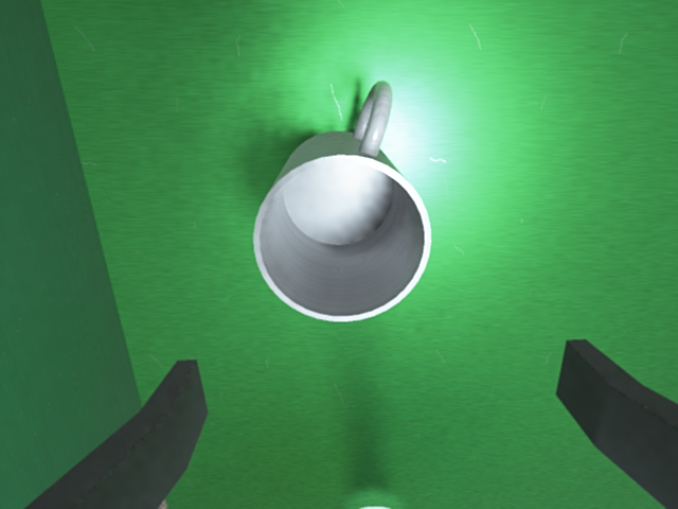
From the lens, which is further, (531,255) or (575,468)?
(575,468)

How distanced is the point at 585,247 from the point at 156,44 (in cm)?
35.9

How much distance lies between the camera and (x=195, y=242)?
324 mm

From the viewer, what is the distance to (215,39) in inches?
10.58

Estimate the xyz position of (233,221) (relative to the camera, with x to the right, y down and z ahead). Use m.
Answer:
(-0.083, -0.026, 0.317)

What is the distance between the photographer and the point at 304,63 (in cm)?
27.5

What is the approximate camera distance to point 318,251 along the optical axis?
301mm

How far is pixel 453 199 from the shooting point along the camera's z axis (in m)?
0.314

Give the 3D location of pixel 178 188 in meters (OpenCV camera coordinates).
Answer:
(-0.123, -0.051, 0.307)

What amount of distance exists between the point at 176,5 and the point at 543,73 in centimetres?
25.2

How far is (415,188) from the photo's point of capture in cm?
31.0

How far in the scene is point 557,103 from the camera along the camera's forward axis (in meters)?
0.288

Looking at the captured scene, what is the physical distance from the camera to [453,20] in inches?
10.51

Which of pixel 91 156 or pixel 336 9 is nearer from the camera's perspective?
pixel 336 9

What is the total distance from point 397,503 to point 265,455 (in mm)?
161

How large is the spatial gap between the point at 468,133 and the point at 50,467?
2.820 ft

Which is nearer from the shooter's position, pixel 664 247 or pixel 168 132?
pixel 168 132
